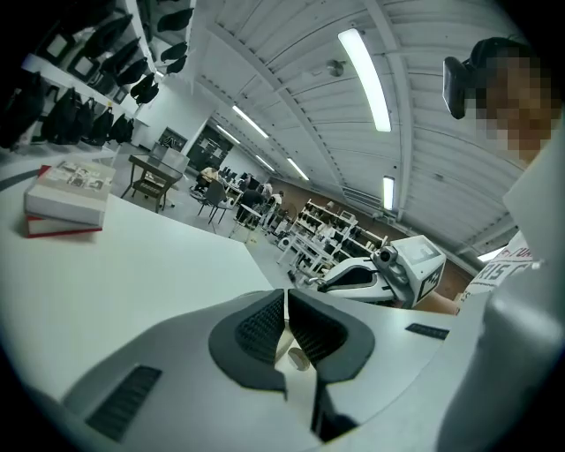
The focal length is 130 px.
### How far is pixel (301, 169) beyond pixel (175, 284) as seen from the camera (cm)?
426

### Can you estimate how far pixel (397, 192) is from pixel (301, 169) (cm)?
308

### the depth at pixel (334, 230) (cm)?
324

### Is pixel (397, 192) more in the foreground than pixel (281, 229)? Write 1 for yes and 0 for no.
1

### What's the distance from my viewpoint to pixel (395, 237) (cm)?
313

